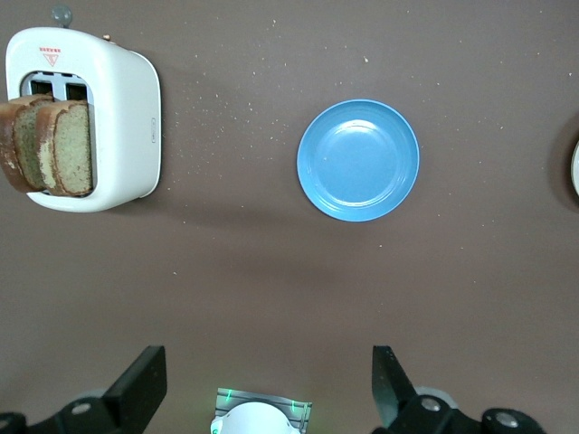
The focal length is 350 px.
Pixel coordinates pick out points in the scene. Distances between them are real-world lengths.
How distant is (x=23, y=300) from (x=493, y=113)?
917 mm

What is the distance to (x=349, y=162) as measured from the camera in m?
0.585

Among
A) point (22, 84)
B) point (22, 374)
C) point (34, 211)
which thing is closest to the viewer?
point (22, 84)

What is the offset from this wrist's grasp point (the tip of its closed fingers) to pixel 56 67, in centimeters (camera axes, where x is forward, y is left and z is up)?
(24.6, 26.9, 24.4)

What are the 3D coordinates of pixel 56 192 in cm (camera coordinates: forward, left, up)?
(39.7, 26.9, 3.3)

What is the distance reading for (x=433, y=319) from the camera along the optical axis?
2.182 ft

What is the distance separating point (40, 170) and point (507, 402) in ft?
2.956

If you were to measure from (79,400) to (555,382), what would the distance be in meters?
0.876

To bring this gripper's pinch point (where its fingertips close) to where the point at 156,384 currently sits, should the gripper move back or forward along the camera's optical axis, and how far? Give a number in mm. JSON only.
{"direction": "back", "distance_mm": 24}

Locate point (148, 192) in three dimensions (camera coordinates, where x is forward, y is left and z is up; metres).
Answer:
(0.585, 0.241, 0.048)

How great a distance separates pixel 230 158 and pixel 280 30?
0.710 ft

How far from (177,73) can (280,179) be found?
238 millimetres

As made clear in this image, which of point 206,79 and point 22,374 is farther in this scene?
point 22,374

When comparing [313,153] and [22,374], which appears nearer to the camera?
[313,153]

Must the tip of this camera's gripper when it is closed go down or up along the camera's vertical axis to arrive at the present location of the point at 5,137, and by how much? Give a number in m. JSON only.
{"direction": "up", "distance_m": 0.148}

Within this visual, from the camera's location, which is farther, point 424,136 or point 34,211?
point 34,211

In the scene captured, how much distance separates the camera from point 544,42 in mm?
541

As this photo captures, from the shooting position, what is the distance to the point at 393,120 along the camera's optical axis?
557 mm

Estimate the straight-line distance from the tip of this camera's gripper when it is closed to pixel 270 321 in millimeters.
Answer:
525

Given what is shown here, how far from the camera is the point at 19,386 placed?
721 millimetres

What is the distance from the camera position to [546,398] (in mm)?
706

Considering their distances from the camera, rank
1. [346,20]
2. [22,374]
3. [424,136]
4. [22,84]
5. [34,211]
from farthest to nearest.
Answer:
[22,374] → [34,211] → [424,136] → [346,20] → [22,84]

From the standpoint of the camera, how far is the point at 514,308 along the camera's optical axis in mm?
657

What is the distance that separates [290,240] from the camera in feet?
2.067

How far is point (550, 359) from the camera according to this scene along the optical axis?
0.683 m

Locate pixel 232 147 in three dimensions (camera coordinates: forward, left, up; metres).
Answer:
(0.590, 0.100, 0.123)

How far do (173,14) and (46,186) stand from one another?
0.332m
